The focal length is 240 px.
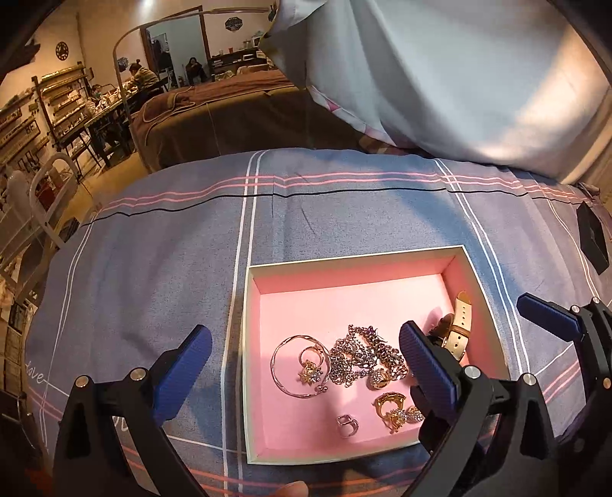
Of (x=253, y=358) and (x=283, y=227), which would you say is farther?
(x=283, y=227)

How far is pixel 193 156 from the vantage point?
87.1 centimetres

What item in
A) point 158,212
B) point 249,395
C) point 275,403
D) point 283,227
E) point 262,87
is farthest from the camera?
point 262,87

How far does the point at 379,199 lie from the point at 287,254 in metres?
0.14

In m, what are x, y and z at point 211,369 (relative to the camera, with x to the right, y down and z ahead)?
(-0.083, 0.099, 0.179)

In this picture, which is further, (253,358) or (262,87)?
(262,87)

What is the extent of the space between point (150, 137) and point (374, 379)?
1100 millimetres

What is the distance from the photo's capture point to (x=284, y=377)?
17.5cm

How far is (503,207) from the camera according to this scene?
27.5cm

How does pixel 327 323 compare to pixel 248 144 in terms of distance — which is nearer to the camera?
pixel 327 323

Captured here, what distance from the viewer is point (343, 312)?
0.21m

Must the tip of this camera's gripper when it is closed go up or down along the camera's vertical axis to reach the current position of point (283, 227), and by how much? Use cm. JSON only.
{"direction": "up", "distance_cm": 6.9}

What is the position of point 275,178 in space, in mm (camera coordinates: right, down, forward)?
(-41, -108, 308)

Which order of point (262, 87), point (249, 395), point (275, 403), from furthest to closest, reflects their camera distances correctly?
point (262, 87) → point (275, 403) → point (249, 395)

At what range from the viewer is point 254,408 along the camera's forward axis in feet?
0.46

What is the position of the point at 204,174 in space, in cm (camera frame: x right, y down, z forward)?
(-16.2, -13.2, 33.3)

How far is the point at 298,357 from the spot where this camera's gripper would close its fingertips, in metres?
0.07

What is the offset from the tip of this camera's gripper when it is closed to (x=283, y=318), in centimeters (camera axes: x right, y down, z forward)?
(-2.0, 2.0, 7.5)

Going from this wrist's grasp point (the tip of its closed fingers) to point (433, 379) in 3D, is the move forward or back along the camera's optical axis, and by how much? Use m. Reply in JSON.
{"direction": "back", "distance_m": 0.059}

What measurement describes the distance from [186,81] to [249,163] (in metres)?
5.01

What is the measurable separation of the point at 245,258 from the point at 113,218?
257 mm

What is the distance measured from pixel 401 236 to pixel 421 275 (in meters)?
0.05

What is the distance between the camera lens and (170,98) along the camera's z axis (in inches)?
28.87

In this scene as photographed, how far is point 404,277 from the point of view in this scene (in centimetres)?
22.0

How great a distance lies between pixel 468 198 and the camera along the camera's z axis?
0.29m

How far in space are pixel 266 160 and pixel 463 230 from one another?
0.971 feet

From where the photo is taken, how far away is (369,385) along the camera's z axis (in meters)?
0.17
